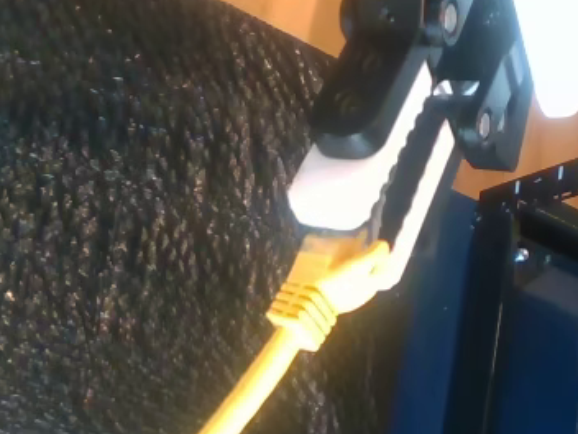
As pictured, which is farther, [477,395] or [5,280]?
[477,395]

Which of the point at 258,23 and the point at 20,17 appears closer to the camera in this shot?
the point at 20,17

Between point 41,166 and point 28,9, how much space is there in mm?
83

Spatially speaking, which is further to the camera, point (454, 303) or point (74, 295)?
point (454, 303)

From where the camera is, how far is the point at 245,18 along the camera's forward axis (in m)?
0.613

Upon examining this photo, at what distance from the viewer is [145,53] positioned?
0.570 metres

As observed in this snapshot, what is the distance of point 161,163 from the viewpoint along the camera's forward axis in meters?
0.566

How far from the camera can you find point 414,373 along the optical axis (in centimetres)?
68.2

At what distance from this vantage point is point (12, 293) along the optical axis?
0.519 metres

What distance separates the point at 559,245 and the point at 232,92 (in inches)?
12.04

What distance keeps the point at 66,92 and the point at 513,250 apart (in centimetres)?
34.3

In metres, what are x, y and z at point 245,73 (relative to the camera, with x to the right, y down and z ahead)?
(-0.026, -0.086, 0.604)

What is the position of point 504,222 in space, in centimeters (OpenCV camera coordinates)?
(15.9, 0.4, 72.8)

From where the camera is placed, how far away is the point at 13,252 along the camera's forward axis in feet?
1.710

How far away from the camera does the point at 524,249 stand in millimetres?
732

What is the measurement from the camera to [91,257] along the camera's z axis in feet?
1.774

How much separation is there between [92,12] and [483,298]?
1.107ft
